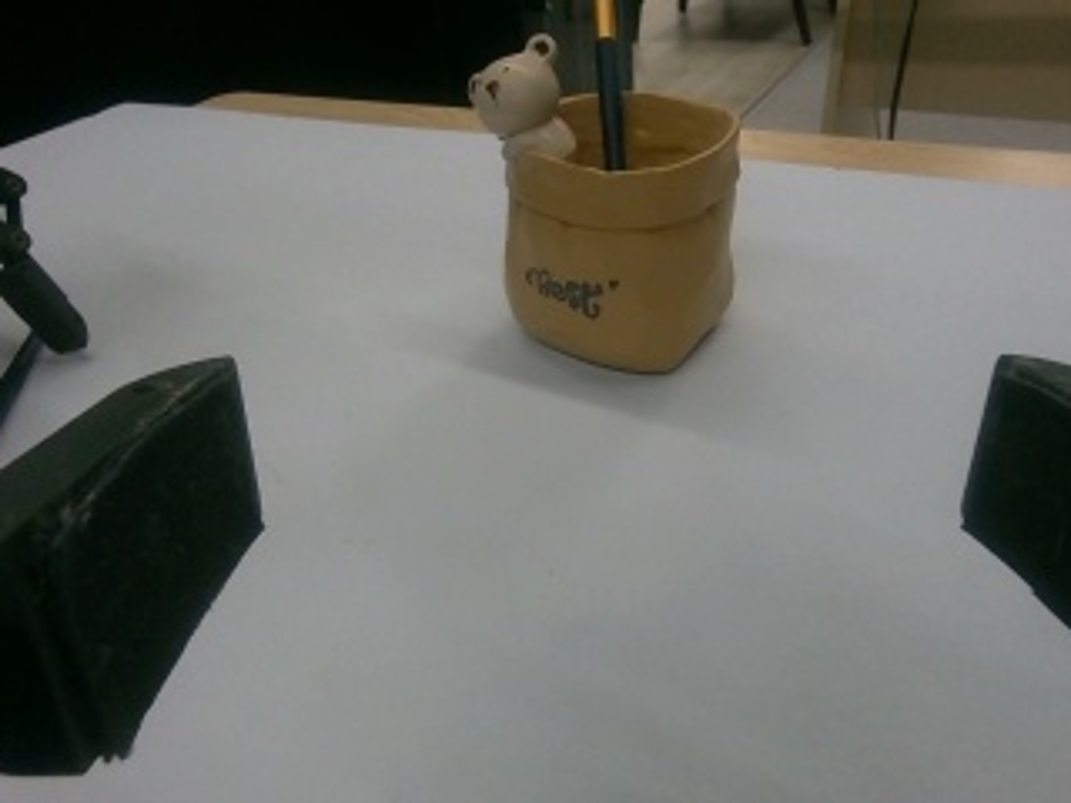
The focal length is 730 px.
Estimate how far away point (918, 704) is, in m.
0.158
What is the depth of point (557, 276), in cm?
24.6
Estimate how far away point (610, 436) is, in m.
0.237
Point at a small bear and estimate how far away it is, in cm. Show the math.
Position in the image: (520, 92)
Opposite edges: (475, 109), (561, 93)
Apparent size = sqrt((561 - 475)^2 + (109 - 93)^2) = 87 px
Real size ≈ 2.7 cm
Distance = focal length * real size / apparent size = 730 * 2.7 / 87 = 22.7 cm
